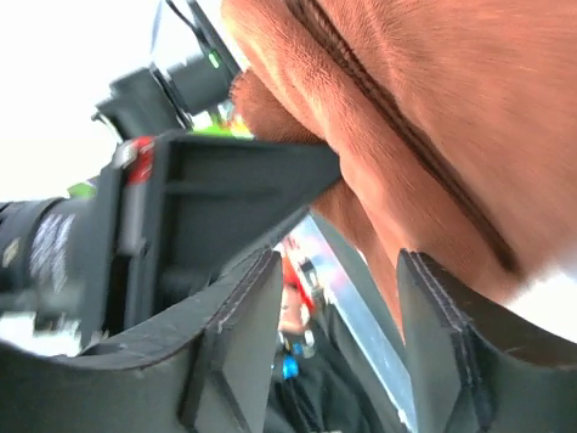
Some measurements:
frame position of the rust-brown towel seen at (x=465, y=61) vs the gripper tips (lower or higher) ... Higher.
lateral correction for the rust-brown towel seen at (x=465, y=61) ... Right 3 centimeters.
